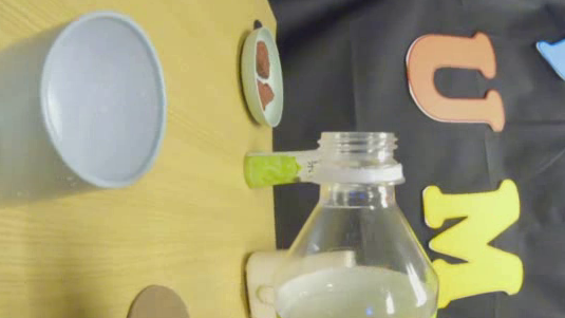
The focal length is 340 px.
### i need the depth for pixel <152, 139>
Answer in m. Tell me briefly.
From where the picture was taken, pixel <152, 139> is about 0.159 m away.

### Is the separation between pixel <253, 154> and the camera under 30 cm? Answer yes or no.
no

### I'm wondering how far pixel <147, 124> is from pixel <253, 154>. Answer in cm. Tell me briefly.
The 3D distance between pixel <253, 154> and pixel <147, 124> comes to 38.0 cm.

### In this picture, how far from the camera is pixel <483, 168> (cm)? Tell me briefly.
The distance between the lens and pixel <483, 168> is 68.9 cm.

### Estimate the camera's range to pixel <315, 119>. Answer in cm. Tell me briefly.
The z-distance from the camera to pixel <315, 119> is 75.8 cm.

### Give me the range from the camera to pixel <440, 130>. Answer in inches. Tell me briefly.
Pixel <440, 130> sits 28.4 in from the camera.

